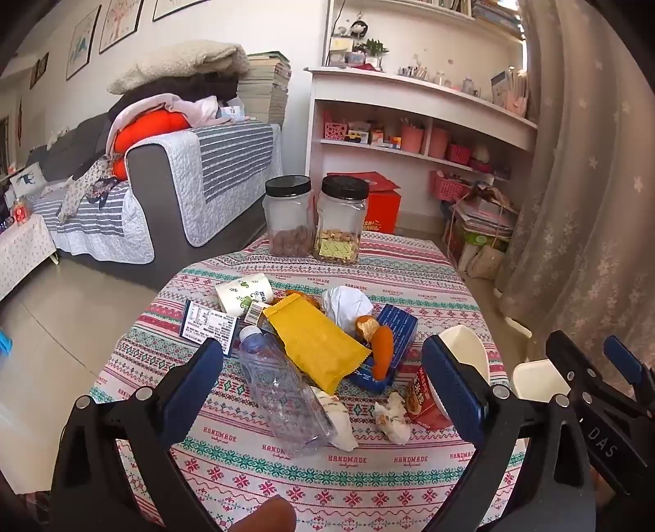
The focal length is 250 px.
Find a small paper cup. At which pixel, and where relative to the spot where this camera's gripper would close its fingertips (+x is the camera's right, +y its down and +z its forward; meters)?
(243,292), offset (-0.116, -0.003, 0.225)

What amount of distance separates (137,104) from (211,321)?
2.455 ft

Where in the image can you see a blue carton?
(398, 340)

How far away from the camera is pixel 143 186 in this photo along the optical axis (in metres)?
0.513

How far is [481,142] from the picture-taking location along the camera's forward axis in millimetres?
893

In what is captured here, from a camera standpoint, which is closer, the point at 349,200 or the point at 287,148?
the point at 349,200

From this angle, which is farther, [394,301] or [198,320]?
[394,301]

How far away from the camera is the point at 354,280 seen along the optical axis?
1.561 feet

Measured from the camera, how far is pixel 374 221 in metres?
0.996

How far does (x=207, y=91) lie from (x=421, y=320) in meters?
0.922

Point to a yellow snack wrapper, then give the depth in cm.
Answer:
(316, 344), 28.6 cm

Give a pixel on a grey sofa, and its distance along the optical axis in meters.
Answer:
(163,191), 0.510 meters

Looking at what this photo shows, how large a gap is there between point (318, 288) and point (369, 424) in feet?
0.847

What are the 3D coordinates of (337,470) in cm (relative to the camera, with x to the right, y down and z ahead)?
(1.5, 20.8, 20.2)

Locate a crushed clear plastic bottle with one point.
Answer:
[283,401]

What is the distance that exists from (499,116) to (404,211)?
76.8cm

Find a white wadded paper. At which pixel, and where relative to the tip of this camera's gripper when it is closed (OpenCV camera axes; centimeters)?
(348, 302), offset (3.6, 0.8, 21.4)

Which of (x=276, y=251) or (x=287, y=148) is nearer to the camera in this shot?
(x=276, y=251)

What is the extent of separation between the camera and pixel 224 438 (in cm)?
21.8

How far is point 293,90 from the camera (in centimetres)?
101.4

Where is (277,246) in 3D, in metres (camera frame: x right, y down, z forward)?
(-0.095, -0.050, 0.522)

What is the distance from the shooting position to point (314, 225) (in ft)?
1.710

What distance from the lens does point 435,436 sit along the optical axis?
9.19 inches
